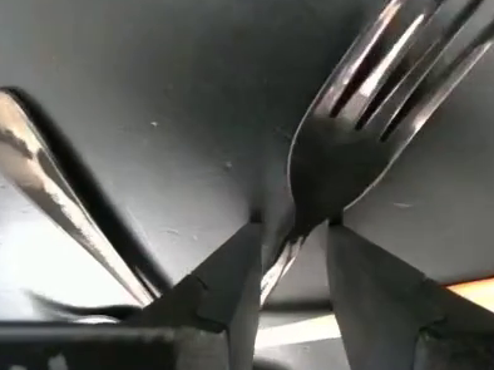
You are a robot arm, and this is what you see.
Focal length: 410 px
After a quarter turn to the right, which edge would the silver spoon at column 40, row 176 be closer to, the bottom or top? top
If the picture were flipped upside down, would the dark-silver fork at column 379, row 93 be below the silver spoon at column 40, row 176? yes
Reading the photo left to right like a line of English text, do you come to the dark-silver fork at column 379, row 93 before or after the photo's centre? after
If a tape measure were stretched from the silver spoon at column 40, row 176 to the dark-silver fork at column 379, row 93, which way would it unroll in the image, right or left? right
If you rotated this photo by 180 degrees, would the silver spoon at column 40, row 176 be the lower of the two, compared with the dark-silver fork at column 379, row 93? no
